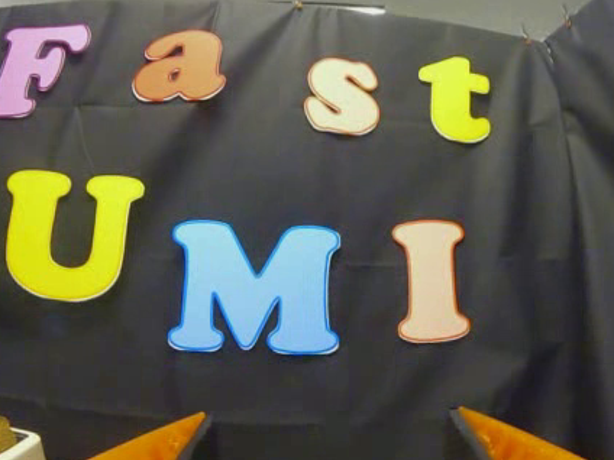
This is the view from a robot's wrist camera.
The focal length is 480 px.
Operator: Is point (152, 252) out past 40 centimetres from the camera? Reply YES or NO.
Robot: YES
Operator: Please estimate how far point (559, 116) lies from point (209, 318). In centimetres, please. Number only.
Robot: 104.4
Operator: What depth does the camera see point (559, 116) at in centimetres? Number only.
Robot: 109.0
